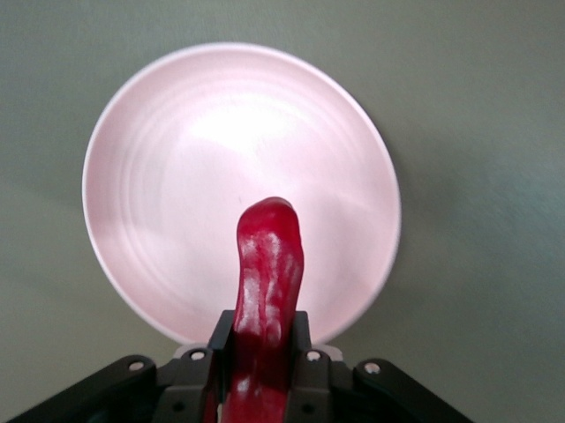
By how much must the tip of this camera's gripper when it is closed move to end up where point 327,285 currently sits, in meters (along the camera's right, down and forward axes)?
(0.038, -0.016, 0.062)

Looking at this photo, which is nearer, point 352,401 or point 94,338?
point 352,401

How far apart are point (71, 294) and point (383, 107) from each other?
270 mm

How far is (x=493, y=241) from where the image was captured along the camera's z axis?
217 millimetres

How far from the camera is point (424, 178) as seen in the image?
211mm

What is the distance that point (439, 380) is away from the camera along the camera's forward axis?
9.78 inches

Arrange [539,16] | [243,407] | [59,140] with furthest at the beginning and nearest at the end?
[59,140] > [539,16] > [243,407]

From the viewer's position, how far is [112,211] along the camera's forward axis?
22.3 cm

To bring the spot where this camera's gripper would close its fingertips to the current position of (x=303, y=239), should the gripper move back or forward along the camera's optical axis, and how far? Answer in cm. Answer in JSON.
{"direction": "forward", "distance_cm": 6.2}

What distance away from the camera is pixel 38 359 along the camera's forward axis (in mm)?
293

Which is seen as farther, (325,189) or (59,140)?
(59,140)

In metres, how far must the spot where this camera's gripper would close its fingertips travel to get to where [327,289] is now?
0.074

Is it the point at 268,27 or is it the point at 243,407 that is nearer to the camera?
the point at 243,407

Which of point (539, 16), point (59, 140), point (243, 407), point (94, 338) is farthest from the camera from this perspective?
point (94, 338)

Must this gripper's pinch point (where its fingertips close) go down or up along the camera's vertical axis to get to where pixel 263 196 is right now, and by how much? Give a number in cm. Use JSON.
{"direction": "up", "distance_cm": 7.4}

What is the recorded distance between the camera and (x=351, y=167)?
0.203 m

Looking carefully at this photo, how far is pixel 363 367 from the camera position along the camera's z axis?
0.111 meters

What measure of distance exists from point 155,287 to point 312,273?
0.364ft

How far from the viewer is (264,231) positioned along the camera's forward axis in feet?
0.455

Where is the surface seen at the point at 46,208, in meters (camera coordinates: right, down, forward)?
(-0.177, -0.005, 0.251)

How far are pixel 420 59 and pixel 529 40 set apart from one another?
5.7cm

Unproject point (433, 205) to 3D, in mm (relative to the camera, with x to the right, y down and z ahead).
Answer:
(94, -6, 215)

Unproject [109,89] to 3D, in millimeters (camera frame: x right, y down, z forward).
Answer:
(-114, -82, 221)

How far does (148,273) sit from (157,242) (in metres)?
0.023

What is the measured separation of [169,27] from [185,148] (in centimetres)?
7.3

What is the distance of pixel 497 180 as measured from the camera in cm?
20.6

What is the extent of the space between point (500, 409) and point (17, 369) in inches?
15.65
